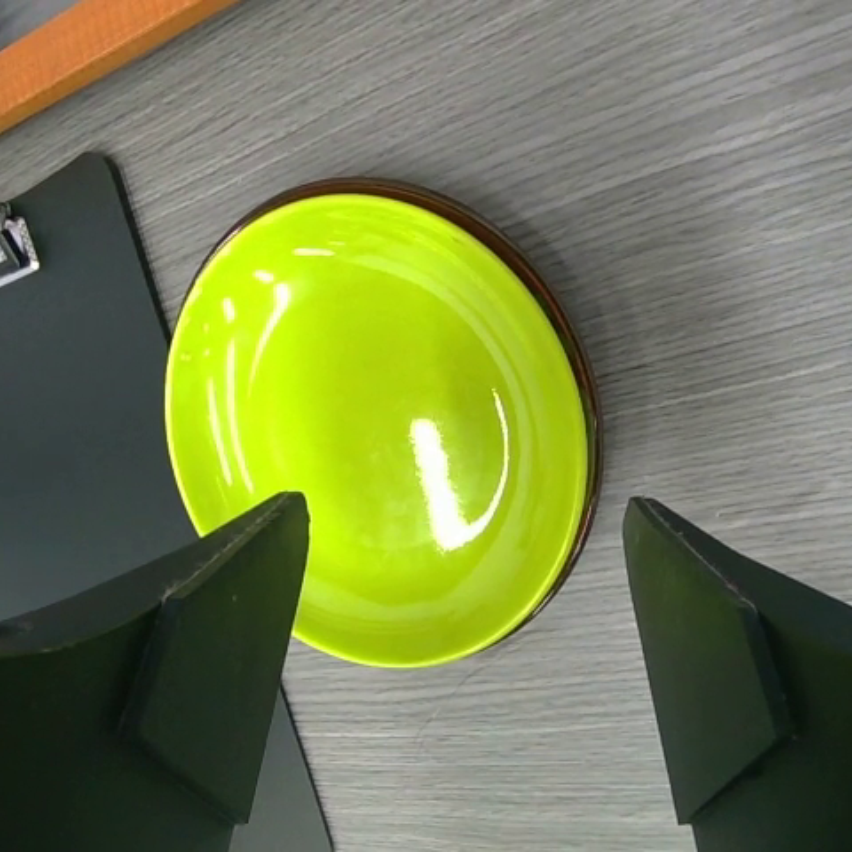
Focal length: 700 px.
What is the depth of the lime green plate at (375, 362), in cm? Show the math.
Real span ≈ 14.6 cm
Edge pixels: (222, 242), (547, 597)
Apparent span = √((547 − 222)² + (597 − 242)²) = 481 px
Depth = focal length × real span / apparent span = 700 × 14.6 / 481 = 21.2 cm
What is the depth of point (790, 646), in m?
0.07
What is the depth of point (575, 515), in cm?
19.1
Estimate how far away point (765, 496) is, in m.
0.20
